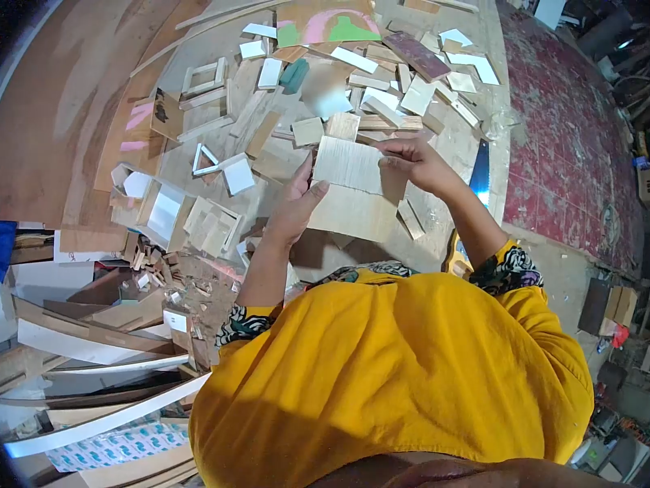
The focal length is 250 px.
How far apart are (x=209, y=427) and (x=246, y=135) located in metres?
0.60

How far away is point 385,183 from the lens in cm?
34.7

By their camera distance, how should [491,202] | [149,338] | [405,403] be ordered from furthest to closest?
[149,338], [491,202], [405,403]

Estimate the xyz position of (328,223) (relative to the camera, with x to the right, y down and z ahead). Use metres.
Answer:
(0.005, -0.029, 0.362)

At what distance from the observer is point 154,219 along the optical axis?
1.852 ft

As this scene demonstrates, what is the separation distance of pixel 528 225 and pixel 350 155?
1395 mm

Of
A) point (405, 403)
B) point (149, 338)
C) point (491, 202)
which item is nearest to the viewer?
point (405, 403)

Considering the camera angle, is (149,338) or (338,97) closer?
(338,97)

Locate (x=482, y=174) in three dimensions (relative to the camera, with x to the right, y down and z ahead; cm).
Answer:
(41.0, -18.8, 54.5)

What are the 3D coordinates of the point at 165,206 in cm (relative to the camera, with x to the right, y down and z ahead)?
(-42.9, -10.3, 56.7)

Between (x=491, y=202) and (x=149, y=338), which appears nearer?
(x=491, y=202)

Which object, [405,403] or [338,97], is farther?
[338,97]

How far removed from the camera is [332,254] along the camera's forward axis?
22.25 inches

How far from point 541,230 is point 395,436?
164.8cm

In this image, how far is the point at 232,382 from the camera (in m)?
0.21

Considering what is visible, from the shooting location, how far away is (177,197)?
1.864ft

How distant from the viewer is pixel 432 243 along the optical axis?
0.56m

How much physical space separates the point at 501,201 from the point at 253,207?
0.64 m

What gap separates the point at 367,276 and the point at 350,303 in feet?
0.39

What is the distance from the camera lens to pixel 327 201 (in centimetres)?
35.4

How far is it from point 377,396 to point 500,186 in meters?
0.64

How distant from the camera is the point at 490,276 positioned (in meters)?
0.32

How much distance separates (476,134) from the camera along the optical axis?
536mm
